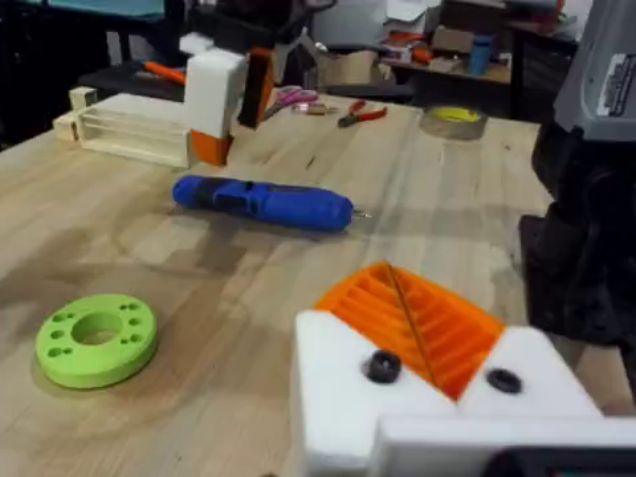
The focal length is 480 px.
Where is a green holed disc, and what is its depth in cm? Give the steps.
Pixel: (96, 339)
Opposite edges: (36, 341), (155, 341)
Apparent size = 155 - 36 = 119 px
Real size ~ 8.7 cm
Distance from the camera = focal length * real size / apparent size = 480 * 8.7 / 119 = 35.1 cm
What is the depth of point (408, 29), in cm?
203.8
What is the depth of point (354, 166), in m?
0.687
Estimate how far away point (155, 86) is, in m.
0.788
